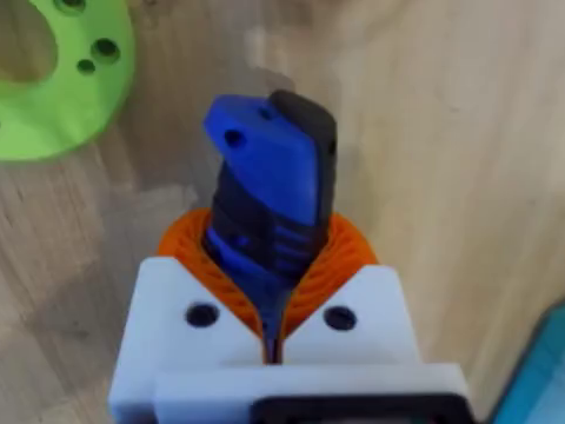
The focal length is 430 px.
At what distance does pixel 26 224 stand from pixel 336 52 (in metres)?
0.177

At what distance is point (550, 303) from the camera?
0.423 metres

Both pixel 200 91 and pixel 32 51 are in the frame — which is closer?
pixel 32 51

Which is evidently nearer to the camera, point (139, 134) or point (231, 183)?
point (231, 183)

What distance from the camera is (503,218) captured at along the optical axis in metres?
0.327

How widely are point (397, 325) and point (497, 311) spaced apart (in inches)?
12.30

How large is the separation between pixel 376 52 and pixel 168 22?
104mm

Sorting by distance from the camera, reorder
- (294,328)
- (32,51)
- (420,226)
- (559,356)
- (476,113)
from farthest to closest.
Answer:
(559,356) > (420,226) > (476,113) > (32,51) > (294,328)

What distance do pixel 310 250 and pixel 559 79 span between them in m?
0.215

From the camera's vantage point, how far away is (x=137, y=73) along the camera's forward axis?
0.615 ft

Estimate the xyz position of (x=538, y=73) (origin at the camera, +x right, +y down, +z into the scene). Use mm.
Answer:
(151, -82, 262)

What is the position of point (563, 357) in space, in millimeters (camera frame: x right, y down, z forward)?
(260, 135, 417)

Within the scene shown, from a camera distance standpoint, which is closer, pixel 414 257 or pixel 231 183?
pixel 231 183

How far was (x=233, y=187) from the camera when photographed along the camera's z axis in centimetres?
17.3

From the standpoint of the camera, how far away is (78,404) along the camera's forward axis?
29.7cm

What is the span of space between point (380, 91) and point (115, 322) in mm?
208

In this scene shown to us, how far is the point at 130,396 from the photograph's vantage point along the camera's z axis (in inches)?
4.53

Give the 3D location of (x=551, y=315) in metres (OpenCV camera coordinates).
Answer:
(0.254, 0.098, 0.424)

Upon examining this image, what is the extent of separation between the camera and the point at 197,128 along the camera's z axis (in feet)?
0.693

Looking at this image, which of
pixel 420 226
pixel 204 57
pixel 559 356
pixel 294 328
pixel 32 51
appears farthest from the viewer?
pixel 559 356

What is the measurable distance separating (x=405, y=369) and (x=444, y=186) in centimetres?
18.3

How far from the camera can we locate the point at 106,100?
170 millimetres

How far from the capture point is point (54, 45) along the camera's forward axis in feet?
0.539
